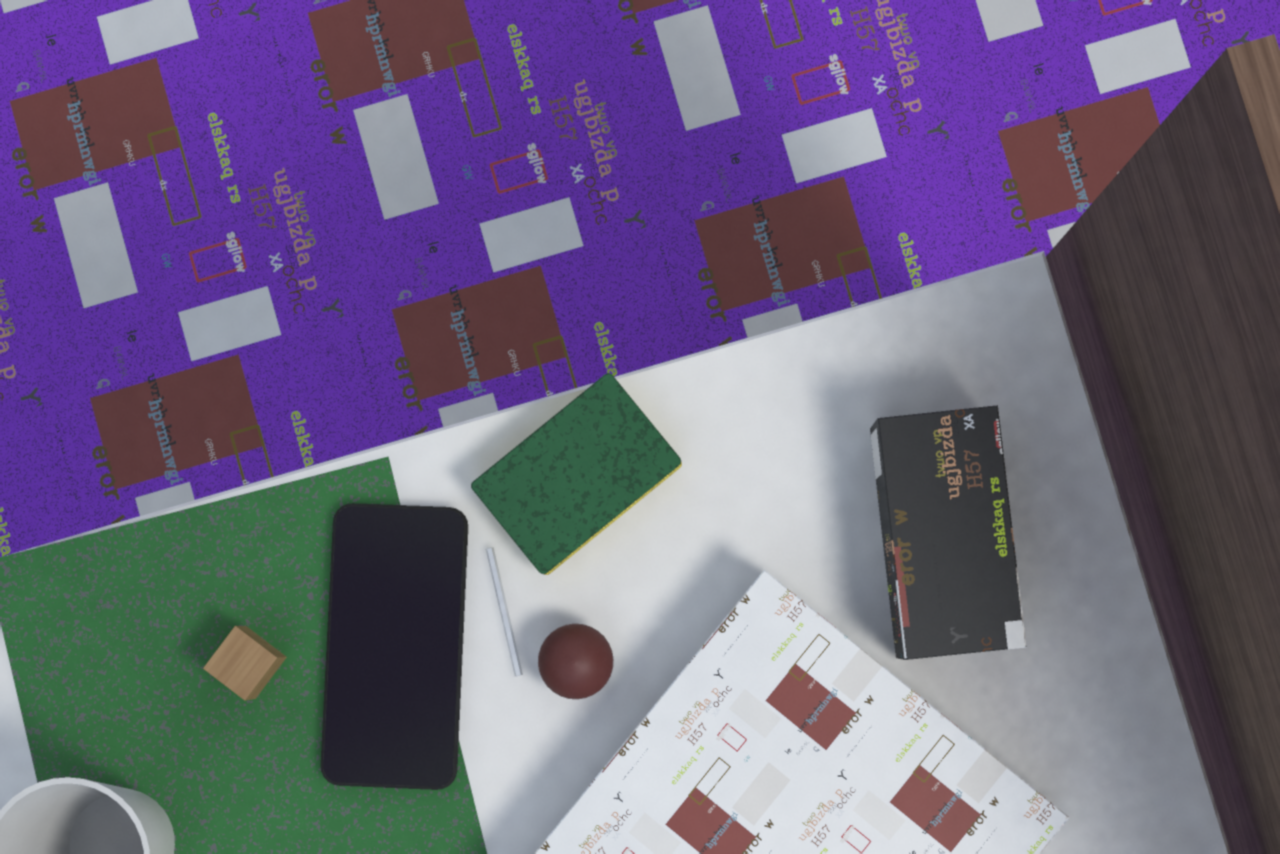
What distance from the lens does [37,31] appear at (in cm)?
213.6

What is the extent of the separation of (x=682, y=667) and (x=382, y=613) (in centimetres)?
17.4

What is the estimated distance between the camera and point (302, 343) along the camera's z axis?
2103 millimetres

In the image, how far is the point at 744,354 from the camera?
1.362 metres

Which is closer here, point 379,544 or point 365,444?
point 379,544

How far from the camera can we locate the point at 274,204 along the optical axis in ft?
6.937

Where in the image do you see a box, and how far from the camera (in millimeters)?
[947, 533], 1279 millimeters

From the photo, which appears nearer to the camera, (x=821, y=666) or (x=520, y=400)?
(x=821, y=666)

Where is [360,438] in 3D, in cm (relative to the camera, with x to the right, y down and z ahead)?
(-24.8, 1.0, 209.4)

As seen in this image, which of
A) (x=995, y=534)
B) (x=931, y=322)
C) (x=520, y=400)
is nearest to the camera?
(x=995, y=534)

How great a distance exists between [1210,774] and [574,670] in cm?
41.3

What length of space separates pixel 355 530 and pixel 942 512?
33.6 cm

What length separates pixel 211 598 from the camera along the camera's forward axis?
1360mm

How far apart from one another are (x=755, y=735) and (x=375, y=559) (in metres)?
0.241

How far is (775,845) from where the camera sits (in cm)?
128.7

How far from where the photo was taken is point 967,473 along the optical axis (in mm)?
1281

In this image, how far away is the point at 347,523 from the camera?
135.3 centimetres

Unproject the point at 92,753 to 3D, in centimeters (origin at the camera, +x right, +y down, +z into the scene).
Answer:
(-31.5, 18.8, 135.5)

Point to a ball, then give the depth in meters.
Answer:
[575,661], 1.308 meters
